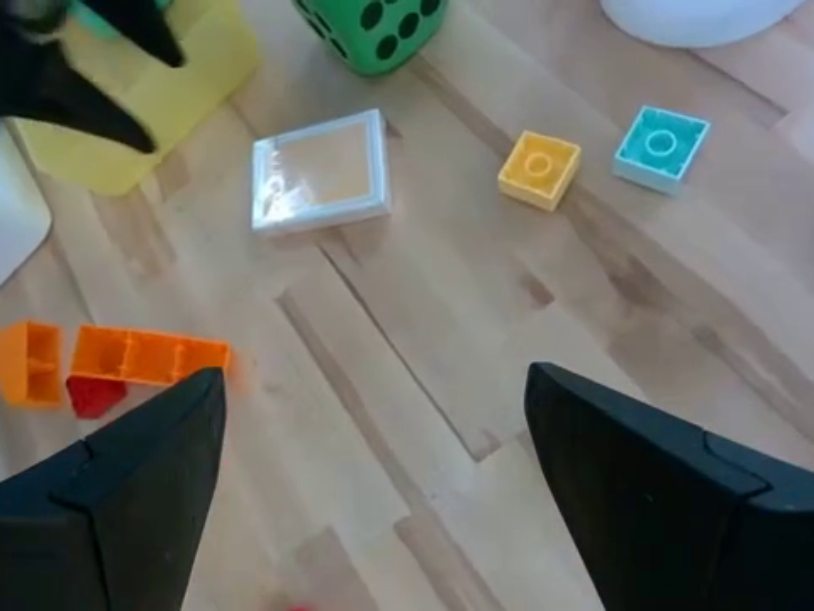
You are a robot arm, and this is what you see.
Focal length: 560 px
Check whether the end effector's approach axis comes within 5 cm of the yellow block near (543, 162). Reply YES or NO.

NO

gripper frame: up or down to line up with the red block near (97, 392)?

down

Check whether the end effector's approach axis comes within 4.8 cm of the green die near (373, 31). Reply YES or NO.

NO

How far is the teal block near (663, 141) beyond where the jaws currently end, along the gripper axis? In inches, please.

7.5 in

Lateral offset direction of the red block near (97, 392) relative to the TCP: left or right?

left

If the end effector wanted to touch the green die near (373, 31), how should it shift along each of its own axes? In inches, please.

right: 0.5 in, then up: 3.6 in, then forward: 10.7 in

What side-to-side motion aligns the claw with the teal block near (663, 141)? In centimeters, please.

right: 15.4 cm

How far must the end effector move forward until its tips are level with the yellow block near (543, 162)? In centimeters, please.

20.8 cm

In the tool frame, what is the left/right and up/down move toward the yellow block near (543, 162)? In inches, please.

right: 4.0 in, then up: 0.9 in

